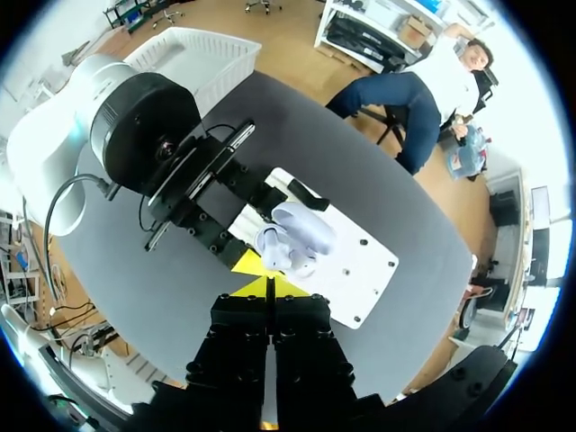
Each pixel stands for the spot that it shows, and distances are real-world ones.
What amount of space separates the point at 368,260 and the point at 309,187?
17.0cm

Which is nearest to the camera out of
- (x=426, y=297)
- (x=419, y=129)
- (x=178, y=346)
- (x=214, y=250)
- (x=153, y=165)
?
(x=153, y=165)

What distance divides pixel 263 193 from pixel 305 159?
0.707 ft

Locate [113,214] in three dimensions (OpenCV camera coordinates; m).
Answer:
(-0.327, 0.010, 0.277)

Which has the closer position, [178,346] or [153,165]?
[153,165]

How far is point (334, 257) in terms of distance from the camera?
301mm

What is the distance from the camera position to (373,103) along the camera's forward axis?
802mm

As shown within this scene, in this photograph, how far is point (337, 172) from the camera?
33.2cm

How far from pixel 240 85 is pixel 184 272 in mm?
390

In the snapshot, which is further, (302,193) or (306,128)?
(306,128)

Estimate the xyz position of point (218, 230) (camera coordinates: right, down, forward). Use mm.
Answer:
(-42, 15, 130)

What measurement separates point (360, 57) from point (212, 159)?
1925mm

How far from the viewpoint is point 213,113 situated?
1.081ft

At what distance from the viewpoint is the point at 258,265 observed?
13.0 cm

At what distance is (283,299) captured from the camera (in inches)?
3.31

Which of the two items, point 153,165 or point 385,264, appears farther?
point 385,264

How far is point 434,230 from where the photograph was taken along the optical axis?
1.109 ft

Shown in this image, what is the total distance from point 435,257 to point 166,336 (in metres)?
0.603

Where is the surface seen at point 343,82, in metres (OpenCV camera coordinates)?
(0.558, -1.082, 1.283)

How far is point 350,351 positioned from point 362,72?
6.643 feet

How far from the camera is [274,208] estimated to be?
12.2cm

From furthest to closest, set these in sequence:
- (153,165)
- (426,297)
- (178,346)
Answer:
1. (426,297)
2. (178,346)
3. (153,165)

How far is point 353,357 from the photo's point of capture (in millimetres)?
280
